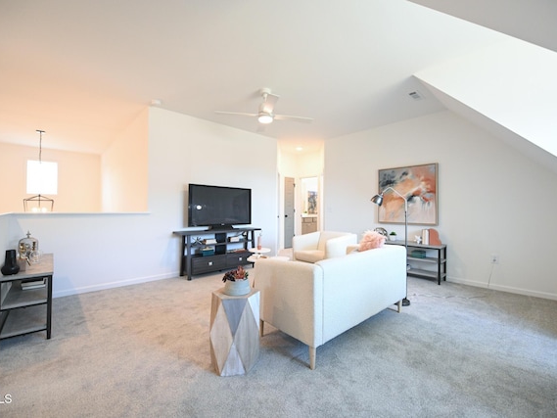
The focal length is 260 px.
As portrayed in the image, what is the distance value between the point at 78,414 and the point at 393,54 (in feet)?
11.9

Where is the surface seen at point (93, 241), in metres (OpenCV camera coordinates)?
(-2.52, 0.45, 3.67)

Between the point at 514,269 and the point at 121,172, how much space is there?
6862 millimetres

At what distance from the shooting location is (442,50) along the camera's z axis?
2.42 metres

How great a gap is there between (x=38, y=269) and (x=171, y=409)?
1876mm

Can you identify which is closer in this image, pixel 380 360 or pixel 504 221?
pixel 380 360

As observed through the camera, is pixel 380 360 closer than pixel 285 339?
Yes

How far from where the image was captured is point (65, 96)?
3750 mm

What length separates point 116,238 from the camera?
3.84 m

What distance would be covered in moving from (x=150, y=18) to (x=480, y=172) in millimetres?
4325

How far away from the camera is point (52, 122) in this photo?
4.91 metres

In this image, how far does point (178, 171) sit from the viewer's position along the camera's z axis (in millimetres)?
4363

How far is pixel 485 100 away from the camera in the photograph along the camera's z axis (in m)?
2.42

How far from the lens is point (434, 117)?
398 centimetres

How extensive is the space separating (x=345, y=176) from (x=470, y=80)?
288 cm

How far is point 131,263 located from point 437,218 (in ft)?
15.6

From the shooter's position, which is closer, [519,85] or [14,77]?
[519,85]

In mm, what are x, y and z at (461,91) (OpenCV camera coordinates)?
(1913, -1221, 2561)

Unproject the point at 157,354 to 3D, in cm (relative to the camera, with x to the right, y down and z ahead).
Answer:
(-91, 110, 199)

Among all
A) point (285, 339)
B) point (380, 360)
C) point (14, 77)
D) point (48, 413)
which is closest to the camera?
point (48, 413)

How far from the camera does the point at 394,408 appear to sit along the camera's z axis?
138 centimetres

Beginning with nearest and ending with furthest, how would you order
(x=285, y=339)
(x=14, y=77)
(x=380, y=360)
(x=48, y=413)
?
(x=48, y=413) < (x=380, y=360) < (x=285, y=339) < (x=14, y=77)

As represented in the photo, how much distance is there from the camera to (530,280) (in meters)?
3.12
